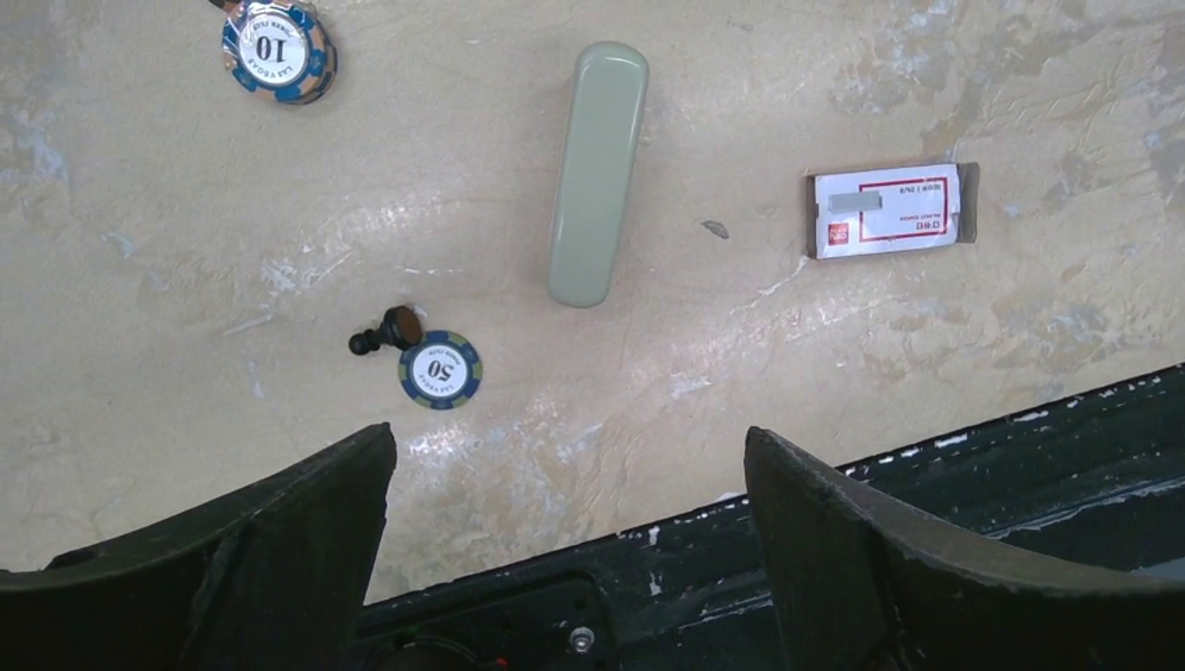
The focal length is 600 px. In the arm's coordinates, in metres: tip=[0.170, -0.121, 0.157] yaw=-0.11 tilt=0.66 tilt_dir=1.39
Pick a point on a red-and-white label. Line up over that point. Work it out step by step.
Red-and-white label: at (888, 210)
Spot straight below the gripper: (566, 333)
Error right in the image ≈ 0.150 m
Error up in the image ≈ 0.061 m
Image right, in the arm's axes = (cos(yaw), sin(yaw)) = (cos(-0.11), sin(-0.11)) = (0.994, -0.110)
Image up, in the arm's axes = (-sin(yaw), cos(yaw)) = (0.110, 0.994)
Move = error right * image right + error up * image up = 0.150 * (0.994, -0.110) + 0.061 * (0.110, 0.994) = (0.156, 0.044) m
New position = tip + move = (0.170, -0.121) + (0.156, 0.044) = (0.326, -0.077) m
Distance to move = sqrt(0.156^2 + 0.044^2) = 0.162 m
Already lined up (within 0.02 m)? 0.162 >= 0.02, so no
